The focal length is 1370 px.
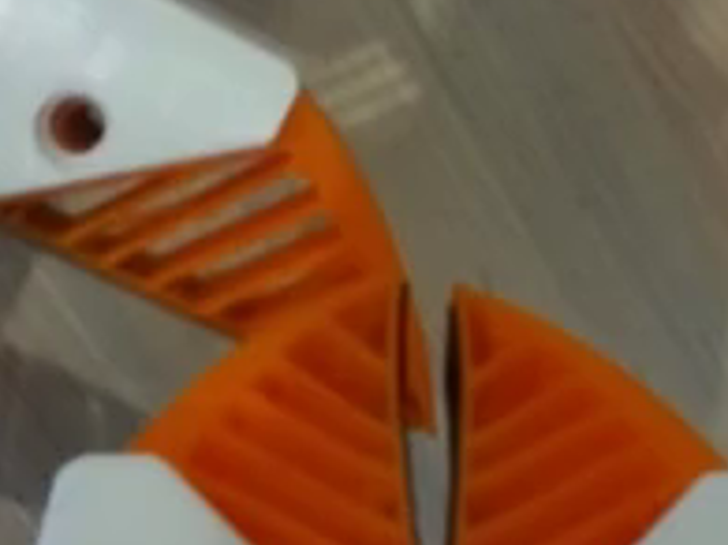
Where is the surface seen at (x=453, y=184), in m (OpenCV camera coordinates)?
(0.024, -0.023, 0.363)

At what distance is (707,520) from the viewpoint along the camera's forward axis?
13.1 cm

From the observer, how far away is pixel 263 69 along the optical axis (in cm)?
18.9

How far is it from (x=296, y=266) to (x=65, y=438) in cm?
20.9

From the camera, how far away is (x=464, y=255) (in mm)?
369

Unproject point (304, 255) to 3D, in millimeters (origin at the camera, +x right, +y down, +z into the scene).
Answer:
(-9, -2, 205)

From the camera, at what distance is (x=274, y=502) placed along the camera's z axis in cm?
13.8

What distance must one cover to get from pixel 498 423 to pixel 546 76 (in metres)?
0.216

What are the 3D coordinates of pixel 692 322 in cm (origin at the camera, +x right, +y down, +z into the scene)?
(8.9, 1.4, 36.9)

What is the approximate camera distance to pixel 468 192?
1.192ft

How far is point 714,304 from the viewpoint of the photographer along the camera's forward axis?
1.205 ft

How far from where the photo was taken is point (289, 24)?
1.163 feet

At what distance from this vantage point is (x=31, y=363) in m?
0.388

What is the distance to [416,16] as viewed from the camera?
35.1cm
